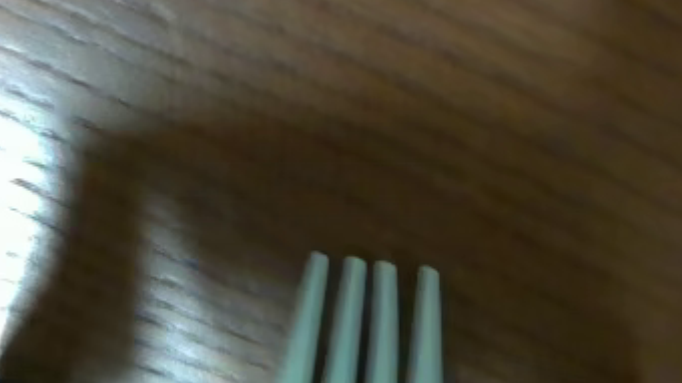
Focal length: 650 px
The distance between the camera and the point at (x=510, y=175) comes out to 8.8 centimeters.
The point at (x=141, y=93) has a depth from the camera of 8.3 centimeters.
The range from the camera to the point at (x=227, y=83) is 8.3 centimeters.
The camera depth at the point at (x=392, y=183) is 8.8 centimeters.
The distance from the camera to the point at (x=396, y=155) is 8.7 centimeters.
Taking depth into account, the point at (x=494, y=191) and the point at (x=141, y=93) are 4.8 centimeters apart.
The point at (x=586, y=263) is at a depth of 9.2 centimeters.
The point at (x=494, y=191) lies at roughly 8.9 centimeters from the camera.
